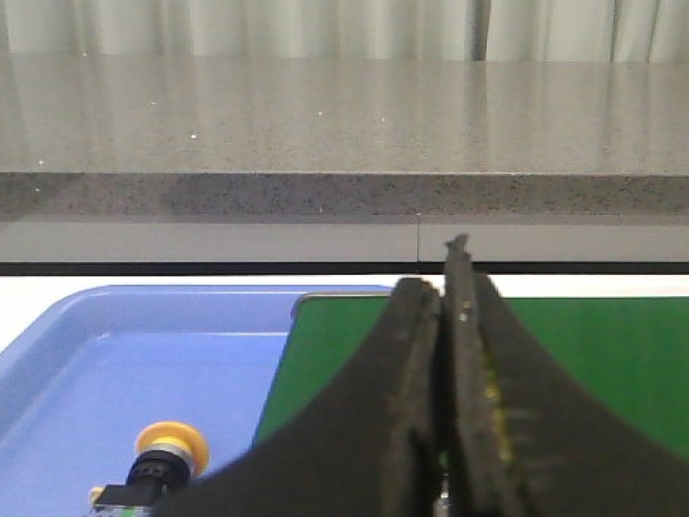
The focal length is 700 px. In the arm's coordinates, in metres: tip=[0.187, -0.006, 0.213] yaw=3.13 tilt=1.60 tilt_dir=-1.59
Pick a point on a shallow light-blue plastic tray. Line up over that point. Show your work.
Shallow light-blue plastic tray: pixel (71, 346)
Spot straight below the gripper: below the image
Offset right in the image ≈ -0.230 m
Offset up in the image ≈ 0.312 m
Image right, in the arm's axes = (cos(yaw), sin(yaw)) = (cos(3.13), sin(3.13)) = (-1.000, 0.012)
Image up, in the arm's axes = (-sin(yaw), cos(yaw)) = (-0.012, -1.000)
Move = offset right × image right + offset up × image up = -0.230 × (-1.000, 0.012) + 0.312 × (-0.012, -1.000) = (0.226, -0.315) m
New position = tip + move = (0.187, -0.006) + (0.226, -0.315) = (0.413, -0.321) m
Length of the move = √(0.226² + (-0.315)²) = 0.388 m
Already lined up (within 0.02 m)? 0.388 ≥ 0.02, so no
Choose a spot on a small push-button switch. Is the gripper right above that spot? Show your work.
Small push-button switch: pixel (148, 476)
Spot straight below the gripper: below the image
Offset right in the image ≈ -0.126 m
Offset up in the image ≈ 0.172 m
Image right, in the arm's axes = (cos(yaw), sin(yaw)) = (cos(3.13), sin(3.13)) = (-1.000, 0.012)
Image up, in the arm's axes = (-sin(yaw), cos(yaw)) = (-0.012, -1.000)
Move = offset right × image right + offset up × image up = -0.126 × (-1.000, 0.012) + 0.172 × (-0.012, -1.000) = (0.124, -0.174) m
New position = tip + move = (0.187, -0.006) + (0.124, -0.174) = (0.311, -0.180) m
Length of the move = √(0.124² + (-0.174)²) = 0.214 m
Lined up (within 0.02 m)? 0.214 ≥ 0.02, so no
